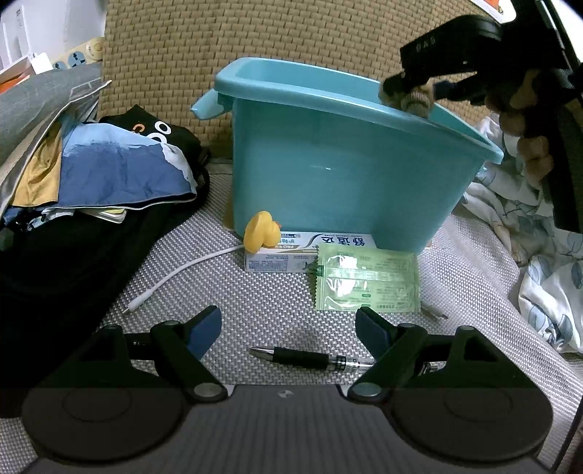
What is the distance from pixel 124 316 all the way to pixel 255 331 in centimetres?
10.4

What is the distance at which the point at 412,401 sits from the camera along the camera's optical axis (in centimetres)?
5.1

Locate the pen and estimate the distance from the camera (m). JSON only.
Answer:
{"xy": [310, 359], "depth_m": 0.174}

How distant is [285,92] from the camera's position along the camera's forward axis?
150mm

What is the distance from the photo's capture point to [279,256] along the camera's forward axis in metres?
0.230

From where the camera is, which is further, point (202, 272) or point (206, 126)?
point (206, 126)

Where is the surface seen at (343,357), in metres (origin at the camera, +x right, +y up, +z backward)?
(0.039, -0.081, -0.180)

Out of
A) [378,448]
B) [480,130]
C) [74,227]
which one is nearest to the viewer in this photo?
[378,448]

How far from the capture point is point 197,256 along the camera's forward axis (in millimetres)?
240

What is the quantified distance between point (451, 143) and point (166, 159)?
0.278 metres

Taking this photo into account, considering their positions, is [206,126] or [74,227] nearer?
[74,227]

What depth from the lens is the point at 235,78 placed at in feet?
0.502

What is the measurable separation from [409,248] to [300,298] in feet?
0.464

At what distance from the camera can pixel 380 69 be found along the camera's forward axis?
0.358 metres

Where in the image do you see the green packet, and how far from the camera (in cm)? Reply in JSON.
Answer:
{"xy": [368, 283], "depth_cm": 22.8}

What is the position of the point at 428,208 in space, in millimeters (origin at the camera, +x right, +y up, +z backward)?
(136, 34, -238)

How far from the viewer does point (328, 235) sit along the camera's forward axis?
249 mm

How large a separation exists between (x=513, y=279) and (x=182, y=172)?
0.438m

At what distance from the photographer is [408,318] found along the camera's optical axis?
0.726 ft
